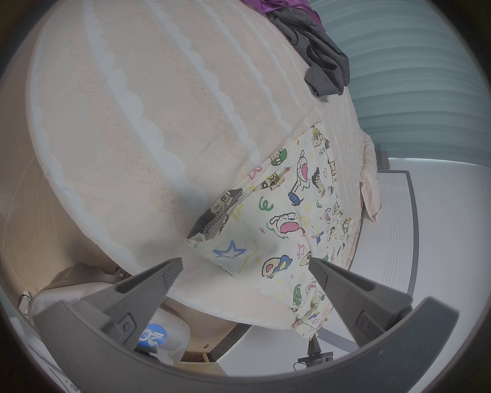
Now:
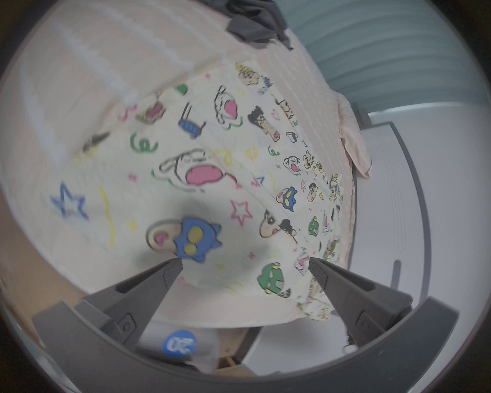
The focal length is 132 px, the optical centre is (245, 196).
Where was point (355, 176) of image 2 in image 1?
[363, 217]
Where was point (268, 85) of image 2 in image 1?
[326, 147]
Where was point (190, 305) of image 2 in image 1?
[251, 307]
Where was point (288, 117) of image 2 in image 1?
[332, 174]
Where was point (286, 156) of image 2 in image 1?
[325, 208]
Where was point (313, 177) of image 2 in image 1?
[336, 223]
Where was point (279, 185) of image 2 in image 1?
[318, 231]
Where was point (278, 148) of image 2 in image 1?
[322, 201]
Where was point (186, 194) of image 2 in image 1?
[281, 240]
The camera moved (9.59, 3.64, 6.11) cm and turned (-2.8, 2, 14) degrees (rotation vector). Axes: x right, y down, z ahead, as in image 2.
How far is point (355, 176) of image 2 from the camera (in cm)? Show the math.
In image 1: (363, 217)
Lens distortion: too large to triangulate
Depth ≈ 74.8 cm
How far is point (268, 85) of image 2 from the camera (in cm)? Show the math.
In image 1: (326, 147)
Lens distortion: too large to triangulate
Depth ≈ 19.0 cm
